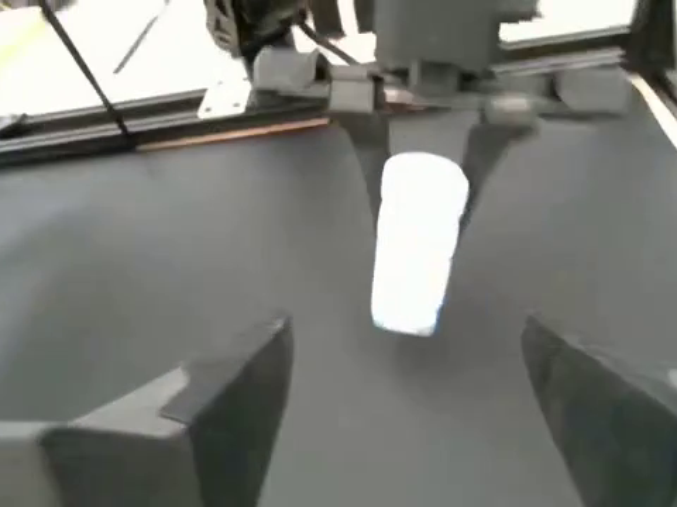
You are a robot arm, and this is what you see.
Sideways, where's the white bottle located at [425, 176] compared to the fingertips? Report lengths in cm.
Right: 1.9 cm.
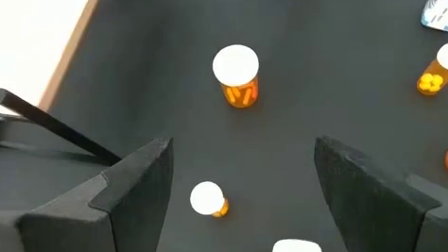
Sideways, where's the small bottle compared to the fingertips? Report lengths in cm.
Left: 1.5 cm.
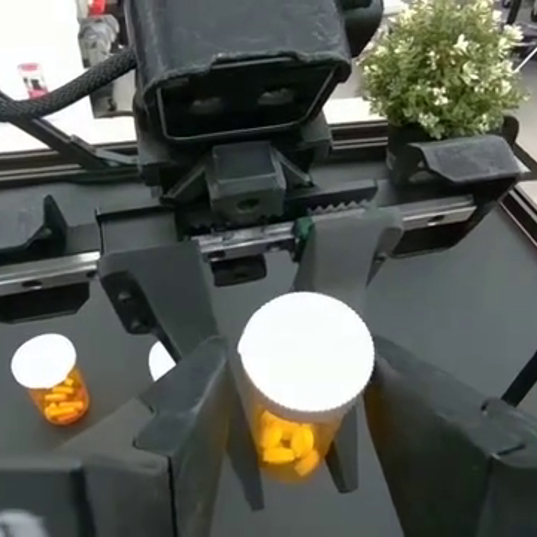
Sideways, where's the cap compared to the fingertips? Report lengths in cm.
Right: 0.1 cm.
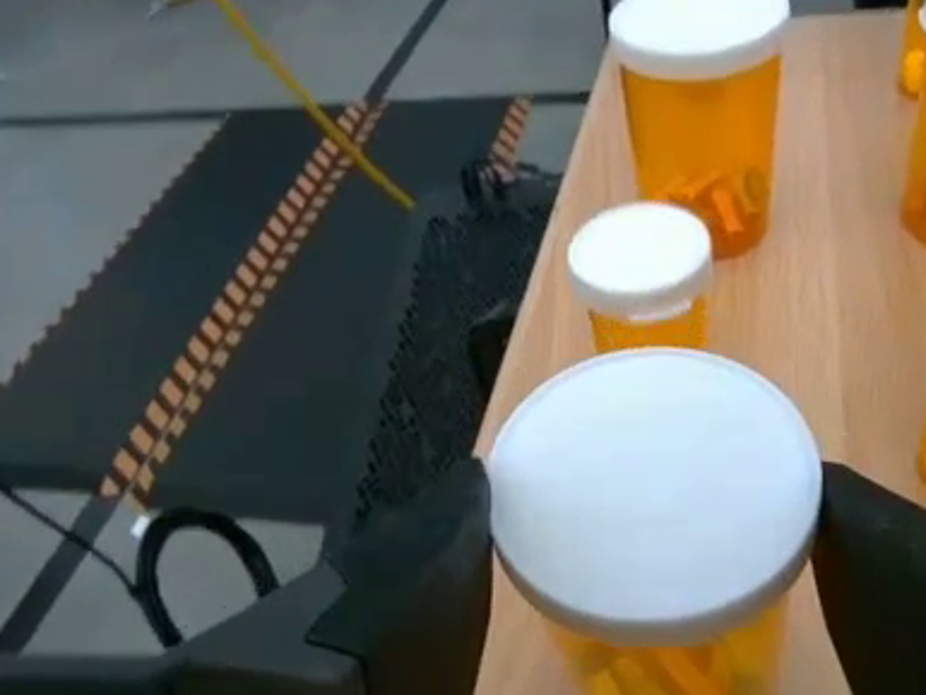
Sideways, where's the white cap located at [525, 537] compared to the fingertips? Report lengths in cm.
Left: 1.7 cm.
